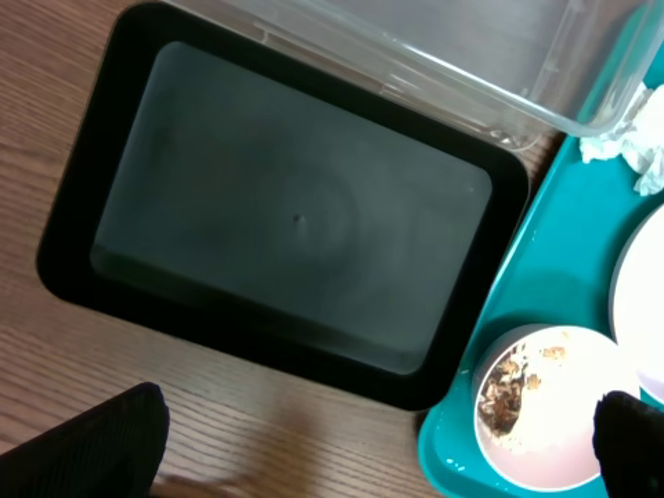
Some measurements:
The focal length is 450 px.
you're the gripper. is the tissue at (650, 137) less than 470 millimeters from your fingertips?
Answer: yes
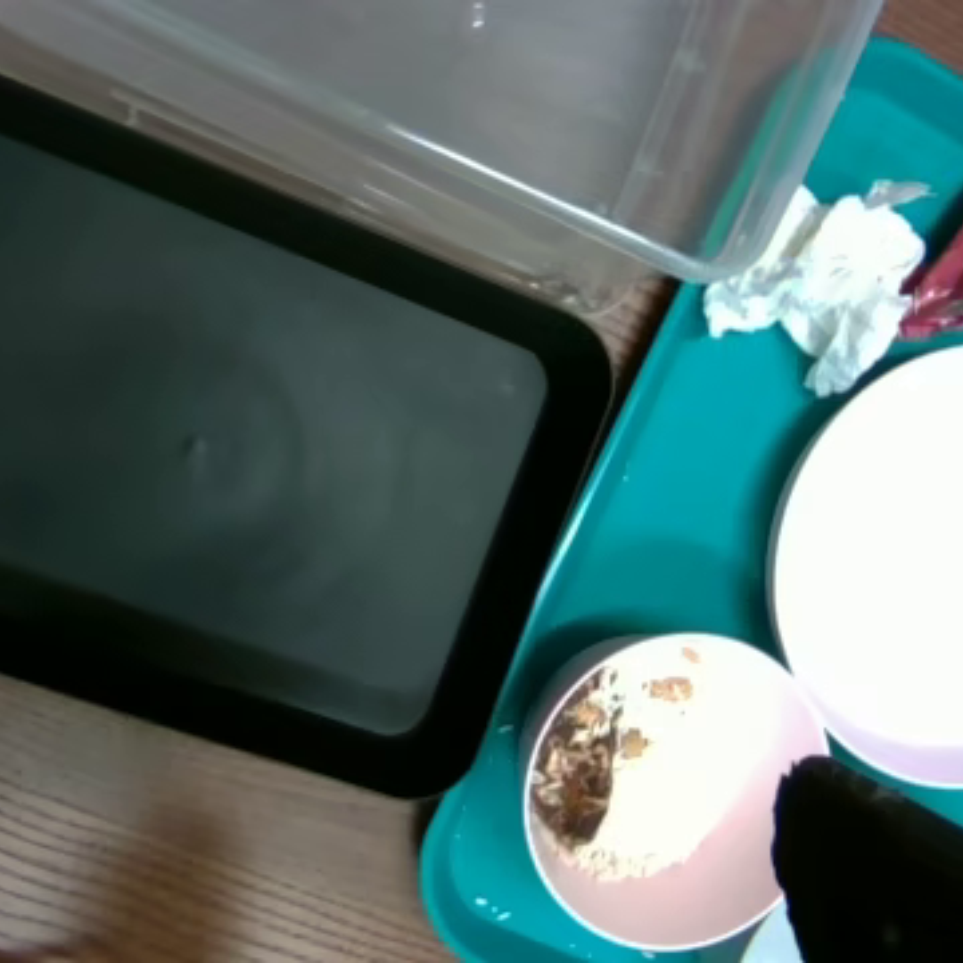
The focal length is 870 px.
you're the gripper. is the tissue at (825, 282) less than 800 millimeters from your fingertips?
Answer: yes
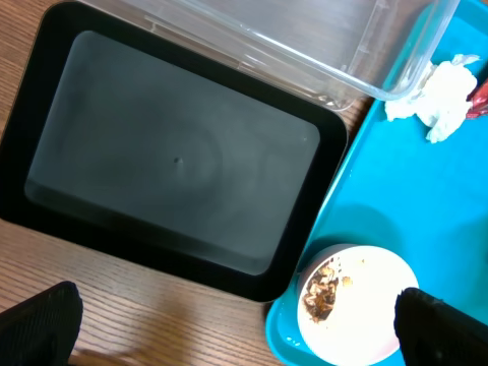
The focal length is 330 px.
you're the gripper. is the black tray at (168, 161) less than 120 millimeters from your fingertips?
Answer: no
